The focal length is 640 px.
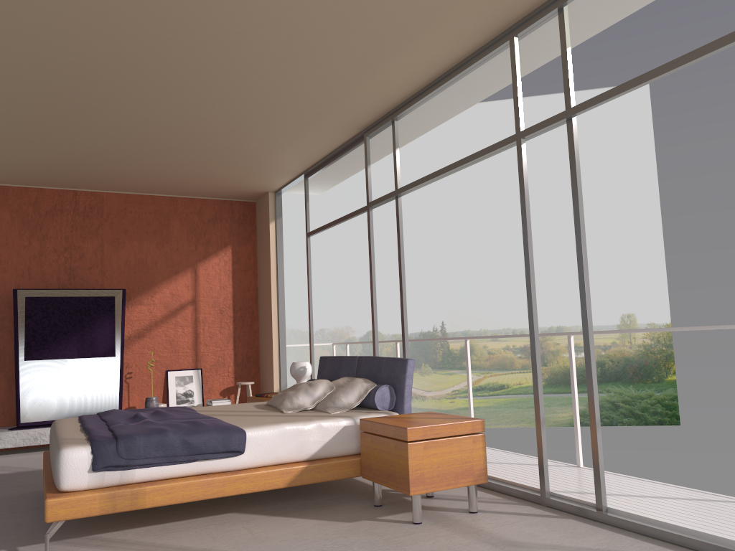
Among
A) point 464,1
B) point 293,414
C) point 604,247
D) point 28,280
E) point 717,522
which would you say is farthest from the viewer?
point 604,247

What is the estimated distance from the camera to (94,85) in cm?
497

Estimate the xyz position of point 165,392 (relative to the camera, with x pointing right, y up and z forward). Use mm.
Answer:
(-2624, -1515, 8267)

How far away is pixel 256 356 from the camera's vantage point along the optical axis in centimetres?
887

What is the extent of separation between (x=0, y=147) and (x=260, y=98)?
2925mm

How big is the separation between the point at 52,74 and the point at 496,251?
69.5ft

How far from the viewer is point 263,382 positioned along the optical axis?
28.6 ft

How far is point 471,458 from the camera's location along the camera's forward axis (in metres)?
3.90

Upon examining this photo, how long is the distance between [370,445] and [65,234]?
5.62 m

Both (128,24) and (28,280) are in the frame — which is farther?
(28,280)

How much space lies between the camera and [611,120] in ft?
79.2

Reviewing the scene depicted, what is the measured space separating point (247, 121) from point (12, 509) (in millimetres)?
3670

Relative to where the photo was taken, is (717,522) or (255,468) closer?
(717,522)

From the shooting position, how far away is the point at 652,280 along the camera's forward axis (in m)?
23.3

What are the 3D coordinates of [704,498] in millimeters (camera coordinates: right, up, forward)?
(1976, -1311, 3732)

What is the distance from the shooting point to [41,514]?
14.3 feet

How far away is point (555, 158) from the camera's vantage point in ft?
80.2

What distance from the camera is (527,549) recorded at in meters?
3.21

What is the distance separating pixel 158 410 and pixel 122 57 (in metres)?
2.59

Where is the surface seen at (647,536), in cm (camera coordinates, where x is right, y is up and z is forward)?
(147, -137, 333)

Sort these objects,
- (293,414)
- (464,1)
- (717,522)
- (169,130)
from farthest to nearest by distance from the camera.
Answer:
(169,130)
(293,414)
(464,1)
(717,522)

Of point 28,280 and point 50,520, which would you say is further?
point 28,280

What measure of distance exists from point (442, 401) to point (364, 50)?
834 inches
